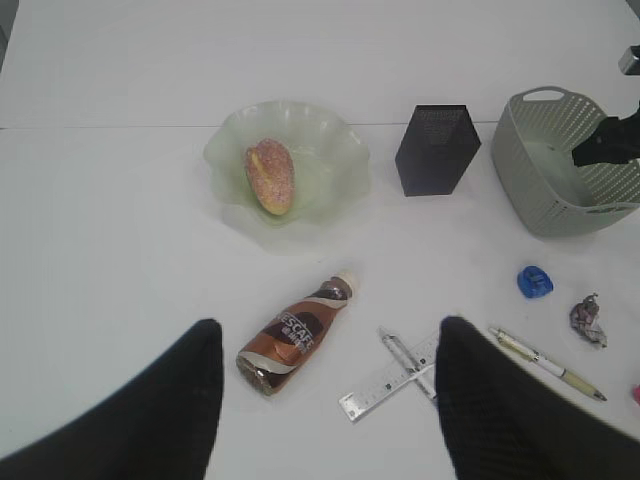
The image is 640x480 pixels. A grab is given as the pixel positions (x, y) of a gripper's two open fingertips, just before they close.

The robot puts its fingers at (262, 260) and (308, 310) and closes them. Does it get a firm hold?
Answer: No

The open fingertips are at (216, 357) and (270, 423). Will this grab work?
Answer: No

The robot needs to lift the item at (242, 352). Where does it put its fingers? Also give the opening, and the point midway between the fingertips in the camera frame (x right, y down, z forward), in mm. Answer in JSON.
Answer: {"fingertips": [[281, 303], [331, 348]], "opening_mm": 75, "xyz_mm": [-17, 114, 550]}

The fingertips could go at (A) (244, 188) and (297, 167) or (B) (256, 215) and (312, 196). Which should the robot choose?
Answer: A

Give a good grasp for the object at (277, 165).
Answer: [[242, 187], [299, 169]]

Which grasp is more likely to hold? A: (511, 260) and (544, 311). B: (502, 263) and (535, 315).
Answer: A

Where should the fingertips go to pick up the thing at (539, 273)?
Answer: [[507, 290], [553, 276]]

